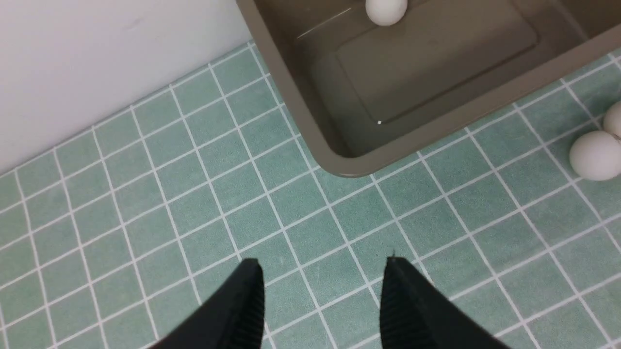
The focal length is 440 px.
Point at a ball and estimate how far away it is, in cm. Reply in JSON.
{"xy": [596, 148], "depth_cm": 33.5}
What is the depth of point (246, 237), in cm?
40.6
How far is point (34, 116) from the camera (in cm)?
43.7
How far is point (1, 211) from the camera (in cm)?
46.5
